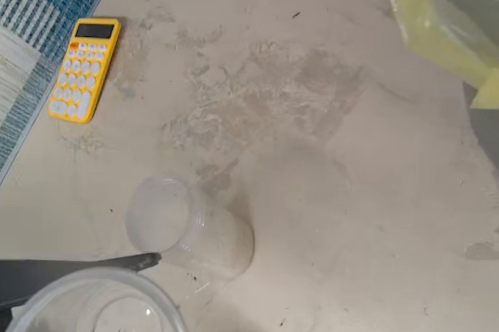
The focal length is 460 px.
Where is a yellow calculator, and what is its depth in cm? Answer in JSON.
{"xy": [82, 73], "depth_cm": 63.4}
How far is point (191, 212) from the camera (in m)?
0.353
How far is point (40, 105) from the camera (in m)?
0.699
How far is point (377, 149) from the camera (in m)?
0.420
